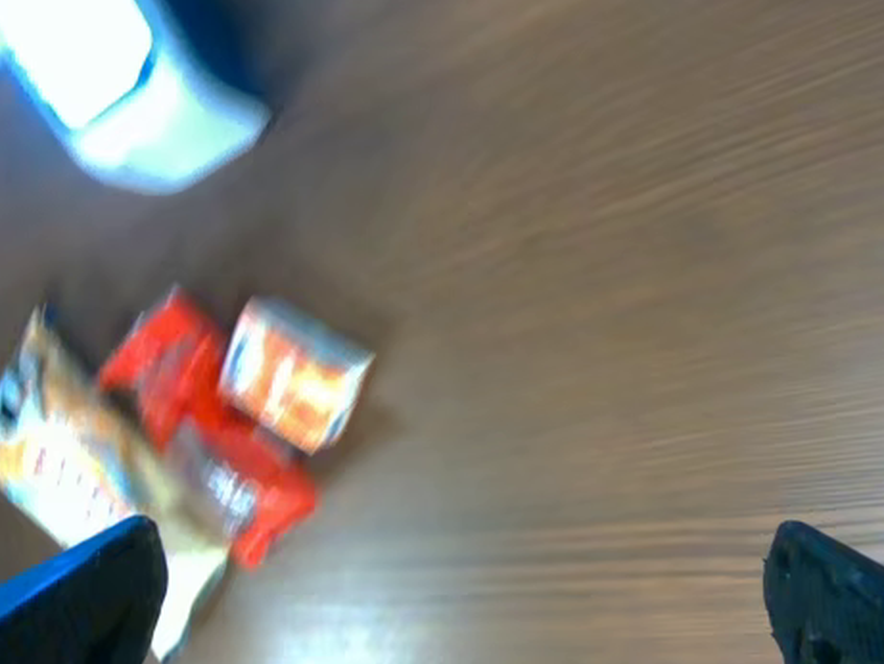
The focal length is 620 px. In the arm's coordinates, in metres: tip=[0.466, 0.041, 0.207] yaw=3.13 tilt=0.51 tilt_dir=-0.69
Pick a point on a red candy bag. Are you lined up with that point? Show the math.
Red candy bag: at (257, 492)
Spot straight below the gripper: (646, 352)
Gap right in the picture ≈ -0.193 m
Gap up in the picture ≈ -0.084 m
Picture right, in the arm's axes = (cos(yaw), sin(yaw)) = (cos(3.13), sin(3.13)) = (-1.000, 0.012)
Picture up, in the arm's axes = (-sin(yaw), cos(yaw)) = (-0.012, -1.000)
Move = gap right × picture right + gap up × picture up = -0.193 × (-1.000, 0.012) + (-0.084) × (-0.012, -1.000) = (0.194, 0.082) m
New position = tip + move = (0.466, 0.041) + (0.194, 0.082) = (0.660, 0.123) m
Distance to move = √(0.194² + 0.082²) = 0.211 m
Lined up (within 0.02 m)? 0.211 ≥ 0.02, so no
